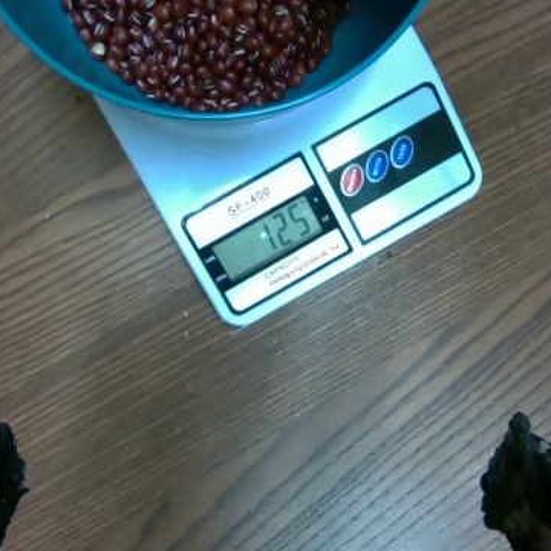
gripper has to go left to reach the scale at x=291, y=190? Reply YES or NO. NO.
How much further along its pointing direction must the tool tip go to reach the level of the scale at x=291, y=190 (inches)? 6.5 in.
